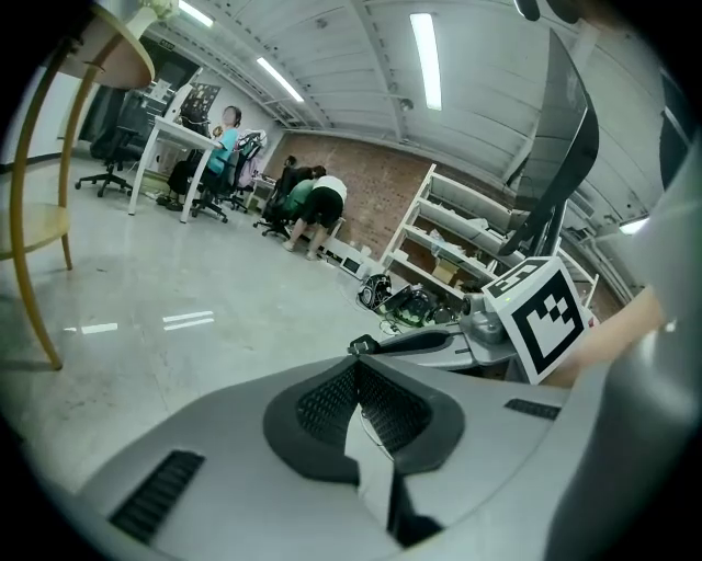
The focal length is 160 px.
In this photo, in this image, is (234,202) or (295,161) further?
(234,202)

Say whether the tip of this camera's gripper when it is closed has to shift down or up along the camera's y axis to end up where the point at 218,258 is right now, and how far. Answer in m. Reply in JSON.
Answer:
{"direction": "up", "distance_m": 0.184}

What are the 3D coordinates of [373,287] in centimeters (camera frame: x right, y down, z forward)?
(20.4, 11.0, 160.6)

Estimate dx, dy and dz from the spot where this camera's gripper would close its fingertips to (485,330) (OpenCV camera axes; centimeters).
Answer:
(10.0, -0.9, 0.1)

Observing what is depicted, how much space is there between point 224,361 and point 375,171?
139.58 inches

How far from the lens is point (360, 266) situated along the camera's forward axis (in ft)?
8.641

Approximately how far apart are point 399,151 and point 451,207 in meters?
1.525

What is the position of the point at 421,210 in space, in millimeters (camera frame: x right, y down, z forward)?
(1096, -1042, 2428)

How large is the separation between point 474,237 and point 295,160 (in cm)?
279.1

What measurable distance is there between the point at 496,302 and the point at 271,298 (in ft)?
3.418

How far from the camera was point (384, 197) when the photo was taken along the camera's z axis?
2.888 metres

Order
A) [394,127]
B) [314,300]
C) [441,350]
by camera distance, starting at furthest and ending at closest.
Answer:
[394,127], [314,300], [441,350]

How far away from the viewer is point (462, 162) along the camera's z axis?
87.11 inches

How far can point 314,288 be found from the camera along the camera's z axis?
1.434m

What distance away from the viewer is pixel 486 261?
2.207m

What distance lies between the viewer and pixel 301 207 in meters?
2.183

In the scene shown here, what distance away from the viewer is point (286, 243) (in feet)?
6.899

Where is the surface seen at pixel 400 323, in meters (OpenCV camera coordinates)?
(0.521, 0.513, 1.716)

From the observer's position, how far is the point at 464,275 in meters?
2.341

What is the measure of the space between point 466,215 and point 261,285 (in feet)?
9.823

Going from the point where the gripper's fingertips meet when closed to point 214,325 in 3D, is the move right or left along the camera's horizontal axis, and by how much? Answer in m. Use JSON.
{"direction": "left", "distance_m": 0.558}

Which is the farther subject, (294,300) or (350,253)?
(350,253)

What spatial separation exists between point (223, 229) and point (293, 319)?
1476 millimetres

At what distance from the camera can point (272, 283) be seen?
1.119 meters

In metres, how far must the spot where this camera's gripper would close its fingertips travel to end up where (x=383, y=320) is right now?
1.515

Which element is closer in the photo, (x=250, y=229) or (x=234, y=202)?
(x=250, y=229)

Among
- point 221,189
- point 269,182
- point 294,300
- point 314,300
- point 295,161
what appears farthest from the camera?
point 269,182
